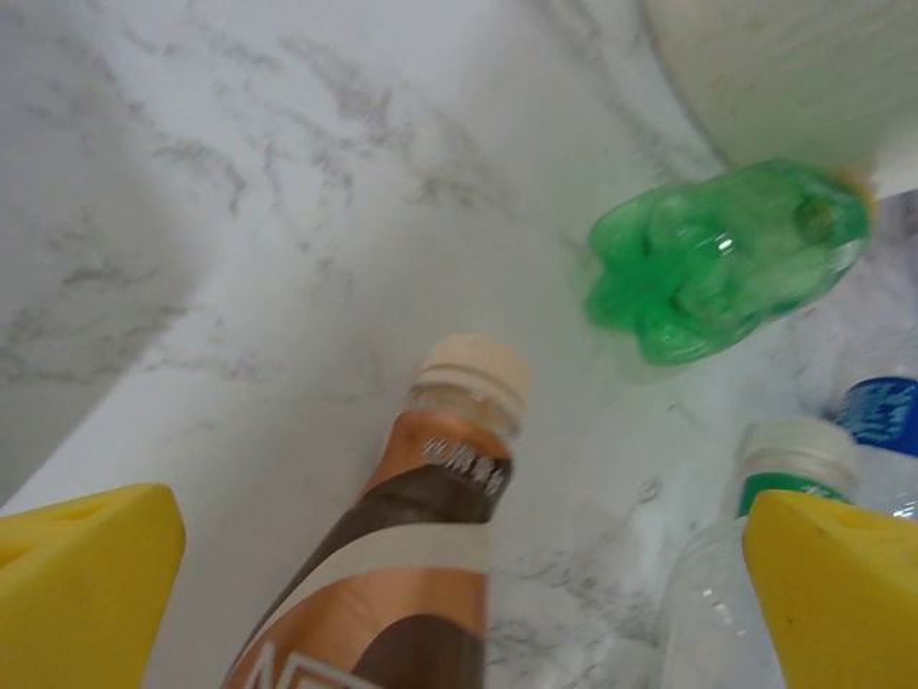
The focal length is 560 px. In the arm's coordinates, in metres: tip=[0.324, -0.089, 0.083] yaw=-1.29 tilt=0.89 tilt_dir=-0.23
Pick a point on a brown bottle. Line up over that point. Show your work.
Brown bottle: pixel (429, 501)
Where the gripper would land: (377, 505)
Error right in the image ≈ 0.011 m
Error up in the image ≈ 0.001 m
Image right, in the arm's axes = (cos(yaw), sin(yaw)) = (cos(-1.29), sin(-1.29)) = (0.277, -0.961)
Image up, in the arm's axes = (-sin(yaw), cos(yaw)) = (0.961, 0.277)
Move = error right · image right + error up · image up = 0.011 · (0.277, -0.961) + 0.001 · (0.961, 0.277) = (0.004, -0.010) m
Target = tip + move = (0.324, -0.089) + (0.004, -0.010) = (0.328, -0.099) m
Length of the move = √(0.004² + (-0.010)²) = 0.011 m
Already lined up (within 0.02 m)? 0.011 < 0.02, so yes
